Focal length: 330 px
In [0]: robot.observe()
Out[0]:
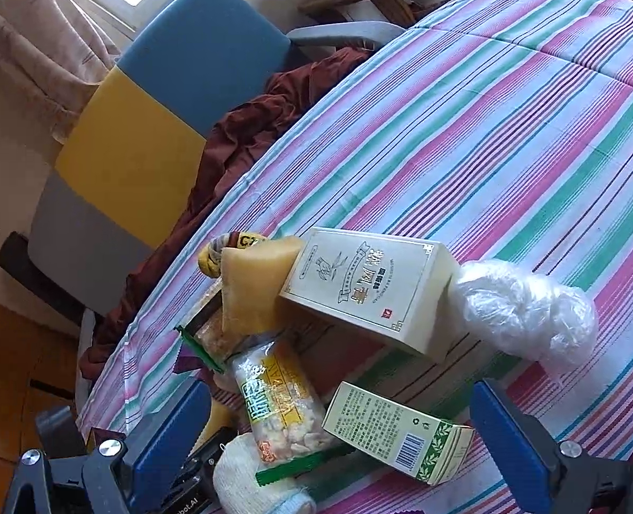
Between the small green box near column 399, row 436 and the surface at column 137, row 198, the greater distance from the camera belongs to the surface at column 137, row 198.
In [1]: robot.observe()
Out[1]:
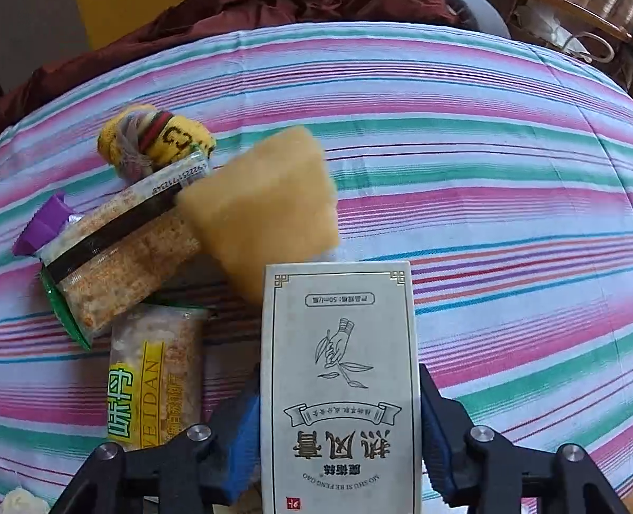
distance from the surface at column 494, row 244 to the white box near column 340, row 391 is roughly 13.4cm
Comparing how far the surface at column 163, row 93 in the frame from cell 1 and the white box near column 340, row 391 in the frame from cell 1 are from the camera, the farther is the surface at column 163, row 93 in the frame from cell 1.
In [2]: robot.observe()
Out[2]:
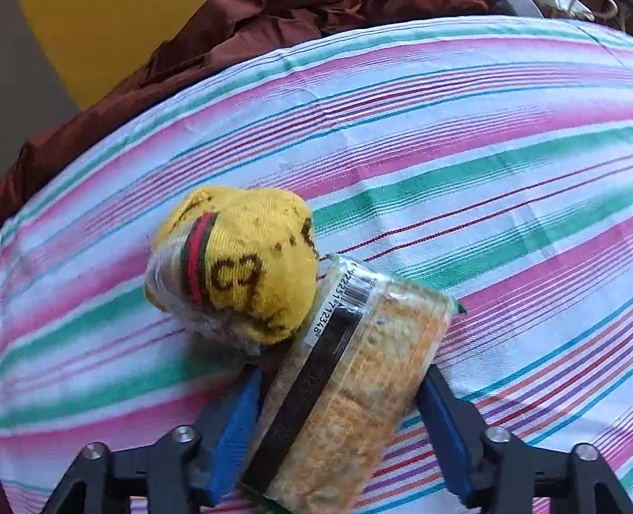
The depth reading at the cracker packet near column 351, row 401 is 10.3cm.
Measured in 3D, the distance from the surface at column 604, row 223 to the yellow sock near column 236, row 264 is 18.4cm.
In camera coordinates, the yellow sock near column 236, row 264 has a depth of 9.8cm.
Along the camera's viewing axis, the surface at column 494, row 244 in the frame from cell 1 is 17.2cm out.
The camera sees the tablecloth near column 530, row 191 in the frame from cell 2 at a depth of 14.0cm.
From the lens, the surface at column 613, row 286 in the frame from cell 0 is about 11.7cm away.
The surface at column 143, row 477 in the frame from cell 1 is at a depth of 5.9cm.
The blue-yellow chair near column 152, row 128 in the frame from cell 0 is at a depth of 79.3cm.
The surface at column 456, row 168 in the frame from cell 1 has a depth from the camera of 19.2cm.
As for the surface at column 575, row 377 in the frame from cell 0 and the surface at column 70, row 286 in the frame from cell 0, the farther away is the surface at column 70, row 286 in the frame from cell 0.
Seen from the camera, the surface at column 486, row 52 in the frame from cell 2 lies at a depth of 19.1cm.
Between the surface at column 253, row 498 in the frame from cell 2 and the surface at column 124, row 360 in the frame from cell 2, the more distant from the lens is the surface at column 124, row 360 in the frame from cell 2.
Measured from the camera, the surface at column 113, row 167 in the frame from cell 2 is 20.8cm away.
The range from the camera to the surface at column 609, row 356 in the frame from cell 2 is 9.9cm.
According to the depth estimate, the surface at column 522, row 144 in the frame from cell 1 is 20.5cm from the camera.
